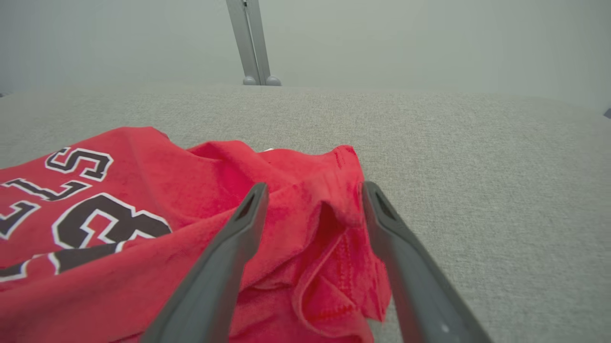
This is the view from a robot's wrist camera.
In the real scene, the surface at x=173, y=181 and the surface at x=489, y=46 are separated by 26.8 inches, point to point.
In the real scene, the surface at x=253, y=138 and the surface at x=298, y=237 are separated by 5.6 inches, point to point.
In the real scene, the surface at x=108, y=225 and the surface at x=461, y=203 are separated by 9.8 inches, point to point.
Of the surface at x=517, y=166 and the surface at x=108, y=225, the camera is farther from the surface at x=517, y=166.
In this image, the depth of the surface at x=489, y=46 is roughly 20.1 inches.
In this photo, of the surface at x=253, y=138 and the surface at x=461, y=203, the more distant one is the surface at x=253, y=138.
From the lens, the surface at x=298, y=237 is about 4.7 inches away.
